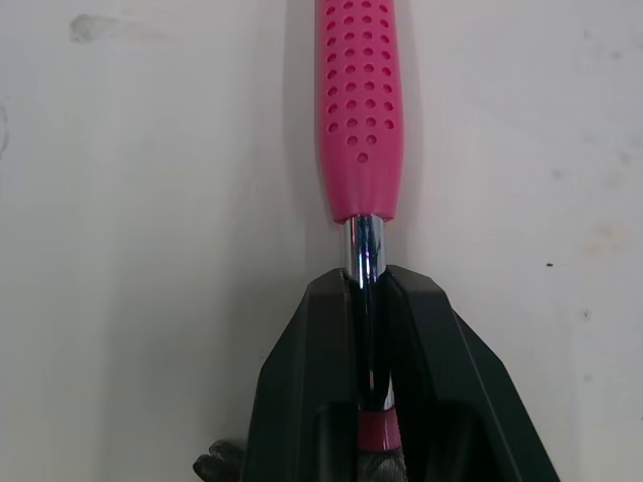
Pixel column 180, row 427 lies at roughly 9.2 cm from the camera.
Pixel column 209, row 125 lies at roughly 10.8 cm from the camera.
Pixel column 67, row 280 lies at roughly 9.9 cm from the camera.
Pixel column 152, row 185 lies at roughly 10.4 cm from the camera.
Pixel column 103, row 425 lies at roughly 9.2 cm from the camera.
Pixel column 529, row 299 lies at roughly 9.9 cm from the camera.
